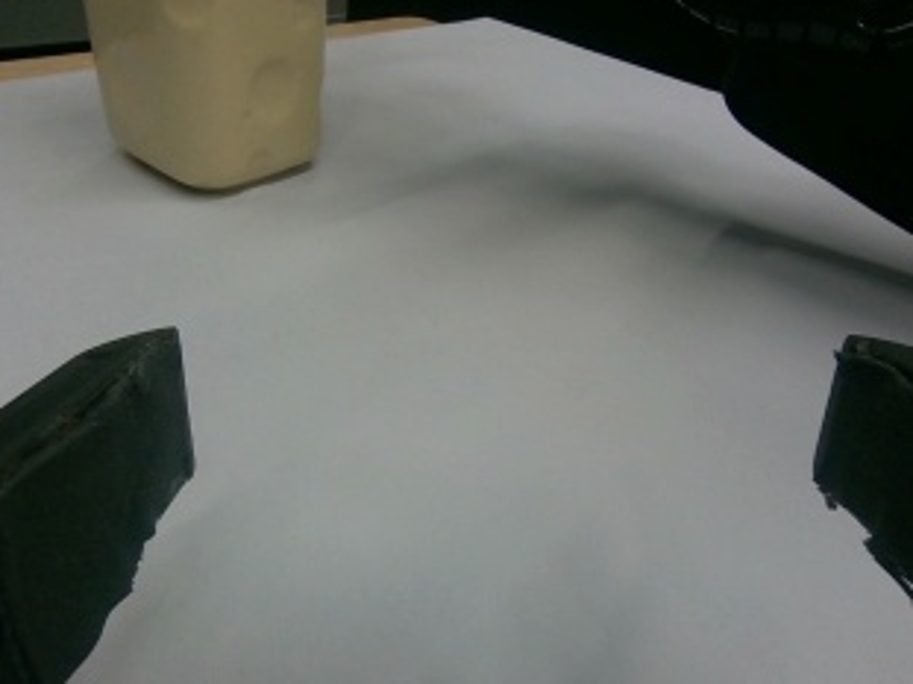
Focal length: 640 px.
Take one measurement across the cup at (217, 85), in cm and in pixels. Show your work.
Physical span: about 9.8 cm
Edges: (101, 85), (321, 85)
Apparent span = 321 - 101 = 220 px
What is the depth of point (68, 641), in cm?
6.3
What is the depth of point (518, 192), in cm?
34.5
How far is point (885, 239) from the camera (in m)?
0.365
